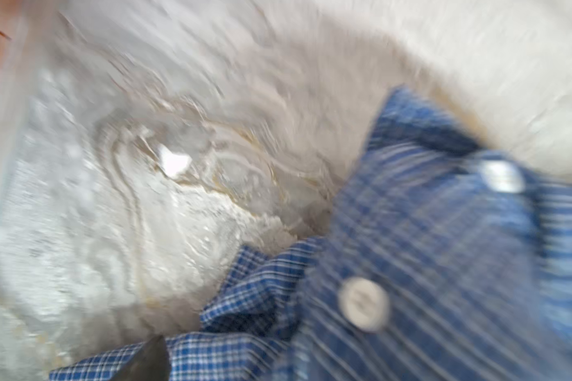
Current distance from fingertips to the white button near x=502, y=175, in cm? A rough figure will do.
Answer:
Around 10 cm, I'd say.
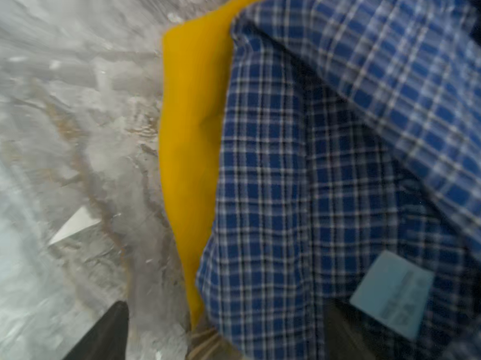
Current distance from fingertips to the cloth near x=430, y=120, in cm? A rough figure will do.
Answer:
Around 8 cm, I'd say.
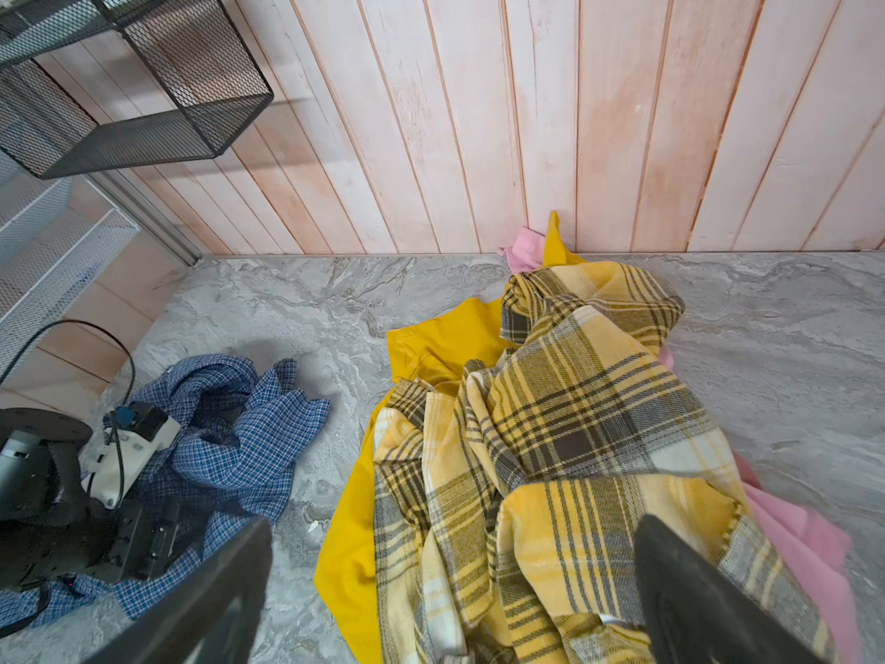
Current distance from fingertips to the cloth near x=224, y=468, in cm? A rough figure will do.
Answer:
Around 40 cm, I'd say.
